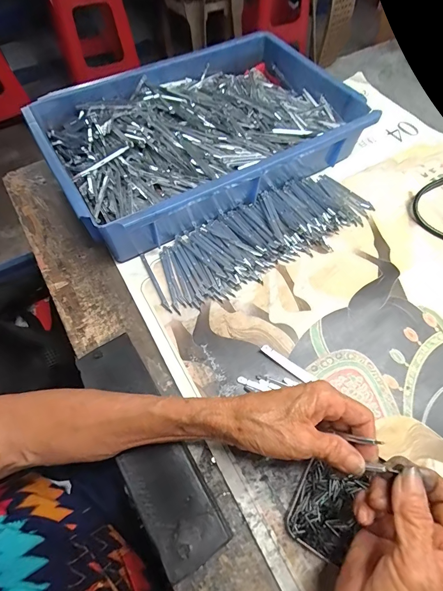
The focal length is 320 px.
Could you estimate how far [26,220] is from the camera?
0.451 metres

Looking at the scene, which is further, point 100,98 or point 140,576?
point 100,98

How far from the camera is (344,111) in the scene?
49.5 centimetres

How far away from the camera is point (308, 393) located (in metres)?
0.234

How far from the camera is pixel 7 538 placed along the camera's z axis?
250mm

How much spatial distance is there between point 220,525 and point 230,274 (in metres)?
0.252

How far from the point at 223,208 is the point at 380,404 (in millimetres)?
301

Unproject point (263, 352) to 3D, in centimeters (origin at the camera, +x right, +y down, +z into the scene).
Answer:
(4.6, 6.3, 35.1)

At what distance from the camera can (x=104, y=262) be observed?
414mm

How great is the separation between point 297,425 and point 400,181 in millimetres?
436

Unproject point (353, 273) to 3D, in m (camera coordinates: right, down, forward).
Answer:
(0.168, -0.028, 0.406)

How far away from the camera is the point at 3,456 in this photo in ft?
0.849

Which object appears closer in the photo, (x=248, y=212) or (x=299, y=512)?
(x=299, y=512)

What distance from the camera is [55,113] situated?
1.589ft

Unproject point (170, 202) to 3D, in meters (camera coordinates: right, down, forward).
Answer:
(-0.056, -0.104, 0.356)

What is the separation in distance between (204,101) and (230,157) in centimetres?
10.9

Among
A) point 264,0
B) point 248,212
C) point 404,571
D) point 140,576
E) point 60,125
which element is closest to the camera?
point 404,571

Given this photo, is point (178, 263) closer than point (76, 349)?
No

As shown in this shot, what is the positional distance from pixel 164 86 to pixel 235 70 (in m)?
0.147

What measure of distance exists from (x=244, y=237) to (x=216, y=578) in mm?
348

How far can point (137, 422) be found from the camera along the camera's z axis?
0.840ft

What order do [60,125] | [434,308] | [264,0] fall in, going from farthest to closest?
[264,0], [60,125], [434,308]

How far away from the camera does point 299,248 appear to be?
420 millimetres
